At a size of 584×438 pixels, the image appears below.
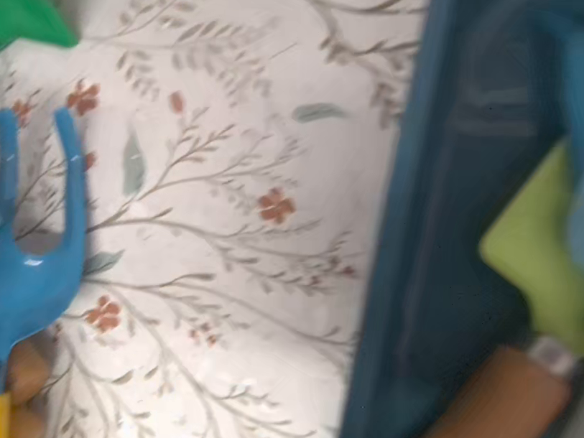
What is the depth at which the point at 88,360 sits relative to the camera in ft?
0.67

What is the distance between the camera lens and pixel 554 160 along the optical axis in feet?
0.58

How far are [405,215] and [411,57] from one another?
97 mm

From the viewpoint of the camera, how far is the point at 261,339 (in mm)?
196

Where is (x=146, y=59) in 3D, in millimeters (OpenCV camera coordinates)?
(-68, -69, 217)

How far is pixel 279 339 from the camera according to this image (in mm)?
195

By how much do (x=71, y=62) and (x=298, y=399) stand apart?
0.18m

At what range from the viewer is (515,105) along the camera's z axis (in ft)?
0.62

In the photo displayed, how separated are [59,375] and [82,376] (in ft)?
0.04

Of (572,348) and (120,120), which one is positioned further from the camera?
(120,120)

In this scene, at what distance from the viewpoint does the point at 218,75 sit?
0.21 meters

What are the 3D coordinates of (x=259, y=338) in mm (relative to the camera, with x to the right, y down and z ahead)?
(-14, 46, 196)

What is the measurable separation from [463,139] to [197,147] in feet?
0.34

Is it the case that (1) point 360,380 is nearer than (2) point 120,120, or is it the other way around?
(1) point 360,380

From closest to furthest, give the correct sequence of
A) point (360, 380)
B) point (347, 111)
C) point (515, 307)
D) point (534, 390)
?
1. point (360, 380)
2. point (534, 390)
3. point (515, 307)
4. point (347, 111)

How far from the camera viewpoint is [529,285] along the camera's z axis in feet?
0.57

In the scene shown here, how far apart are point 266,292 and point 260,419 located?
1.88 inches

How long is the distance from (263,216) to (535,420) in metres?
0.11

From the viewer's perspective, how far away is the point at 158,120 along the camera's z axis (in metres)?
0.21

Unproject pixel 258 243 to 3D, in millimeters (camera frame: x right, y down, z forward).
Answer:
(-15, 10, 201)

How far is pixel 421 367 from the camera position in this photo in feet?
0.60

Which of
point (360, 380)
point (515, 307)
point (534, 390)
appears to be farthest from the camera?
point (515, 307)

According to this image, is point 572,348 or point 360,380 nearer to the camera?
point 360,380
